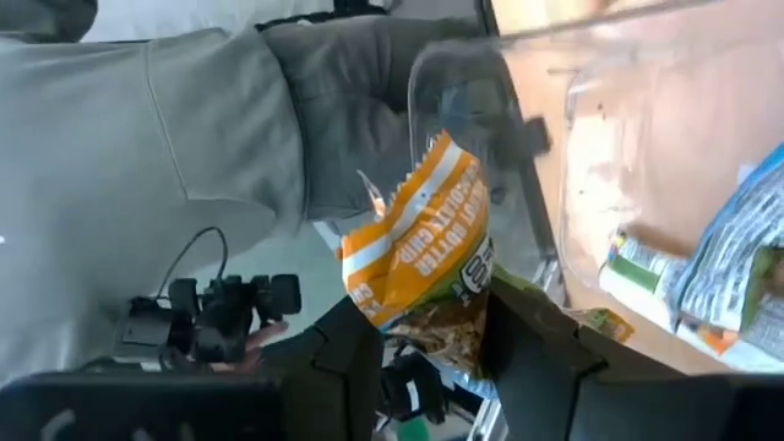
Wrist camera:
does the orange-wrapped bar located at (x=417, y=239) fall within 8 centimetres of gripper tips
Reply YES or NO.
YES.
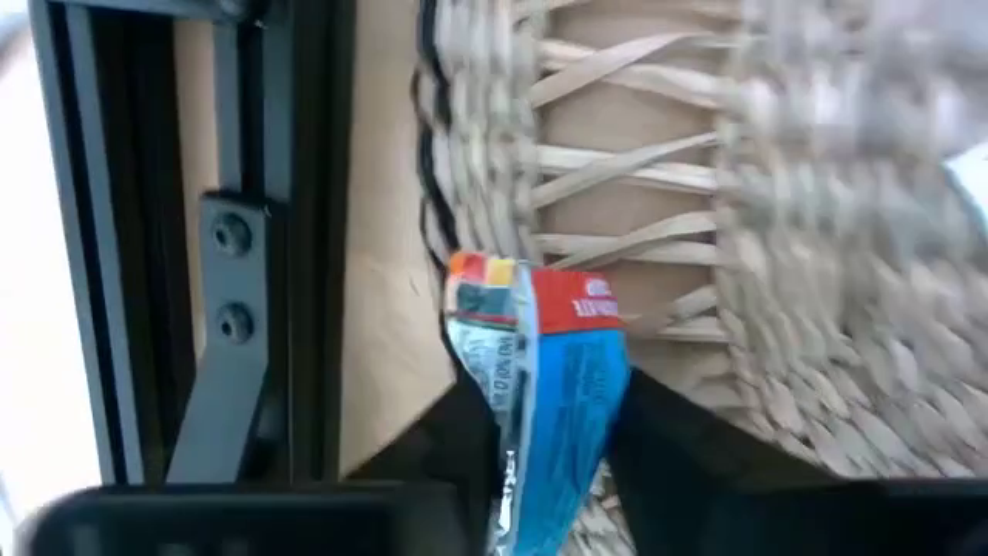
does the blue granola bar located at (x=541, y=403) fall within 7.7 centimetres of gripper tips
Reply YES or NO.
YES.
